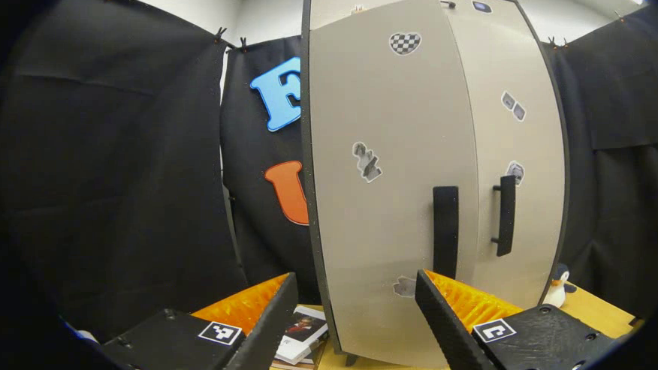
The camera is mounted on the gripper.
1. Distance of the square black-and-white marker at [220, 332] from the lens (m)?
0.070 m
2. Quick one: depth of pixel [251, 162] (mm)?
994 mm
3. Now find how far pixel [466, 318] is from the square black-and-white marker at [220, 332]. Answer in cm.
10.5 cm
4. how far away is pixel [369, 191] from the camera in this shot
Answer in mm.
354 mm
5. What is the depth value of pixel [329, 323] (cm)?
43.4 cm
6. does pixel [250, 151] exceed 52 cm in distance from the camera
Yes
